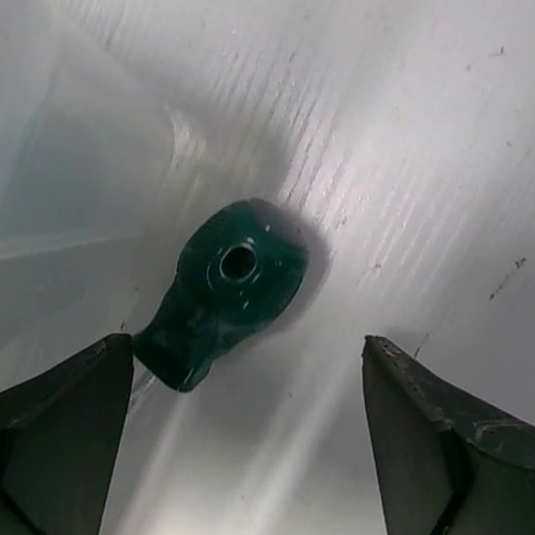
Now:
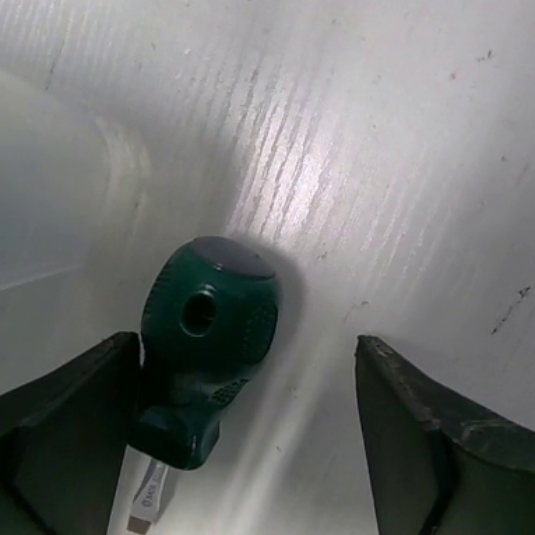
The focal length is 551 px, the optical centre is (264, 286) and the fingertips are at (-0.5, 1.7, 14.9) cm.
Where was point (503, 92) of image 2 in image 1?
[511, 85]
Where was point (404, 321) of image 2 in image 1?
[413, 285]
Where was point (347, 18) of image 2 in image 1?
[378, 11]
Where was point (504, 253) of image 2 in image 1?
[504, 227]
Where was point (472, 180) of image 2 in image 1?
[480, 161]
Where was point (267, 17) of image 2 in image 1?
[307, 6]
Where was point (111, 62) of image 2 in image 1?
[163, 36]
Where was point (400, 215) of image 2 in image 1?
[414, 189]
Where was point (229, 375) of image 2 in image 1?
[250, 319]
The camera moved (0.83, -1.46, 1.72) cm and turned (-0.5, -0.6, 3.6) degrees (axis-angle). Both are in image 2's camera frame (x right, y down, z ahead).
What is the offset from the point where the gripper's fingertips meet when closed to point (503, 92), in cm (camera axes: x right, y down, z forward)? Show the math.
In image 1: (511, 85)
Lens distortion: small
Without the rotation = (511, 85) rotated by (0.5, 0.6, -3.6) degrees = (505, 63)
Parallax in y = 63 − 92 = -29 px
Pixels from centre = 63 − 286 = -223 px
Depth = (focal length × move down − pixels from centre × move ahead) ÷ parallax = (551 × (-1.46) − (-223) × 1.72) ÷ (-29) = (-804.46 − (-383.56)) ÷ (-29) = -420.9 ÷ (-29) = 14.5 cm
Right of the camera = (x − centre x) × depth ÷ focal length = (503 − 264) × 14.5 ÷ 551 = 6.3 cm
Down from the camera = (y − centre y) × depth ÷ focal length = (92 − 286) × 14.5 ÷ 551 = -5.1 cm
From the fingertips = (right, down, depth) − fingertips = (6.3, -5.1, 14.5) − (-0.5, 1.7, 14.9) = (6.8, -6.8, -0.4) cm
Is that point where the fingertips would close? no
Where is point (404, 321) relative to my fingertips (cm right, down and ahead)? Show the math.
In image 1: (413, 285)
Lens distortion: small
Without the rotation = (413, 285) rotated by (0.5, 0.6, -3.6) degrees = (419, 271)
Parallax in y = 271 − 321 = -50 px
Pixels from centre = 271 − 286 = -15 px
Depth = (focal length × move down − pixels from centre × move ahead) ÷ parallax = (551 × (-1.46) − (-15) × 1.72) ÷ (-50) = (-804.46 − (-25.8)) ÷ (-50) = -778.66 ÷ (-50) = 15.6 cm
Right of the camera = (x − centre x) × depth ÷ focal length = (404 − 264) × 15.6 ÷ 551 = 4.0 cm
Down from the camera = (y − centre y) × depth ÷ focal length = (321 − 286) × 15.6 ÷ 551 = 1.0 cm
From the fingertips = (right, down, depth) − fingertips = (4.0, 1.0, 15.6) − (-0.5, 1.7, 14.9) = (4.5, -0.7, 0.7) cm
Is that point where the fingertips would close? maybe
